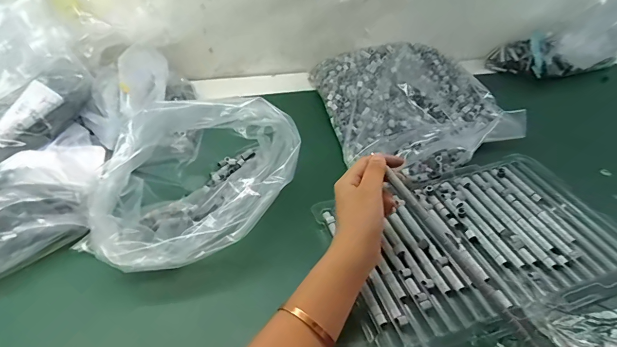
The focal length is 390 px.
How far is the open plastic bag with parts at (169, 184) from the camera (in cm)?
41.3
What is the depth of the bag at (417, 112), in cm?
57.8
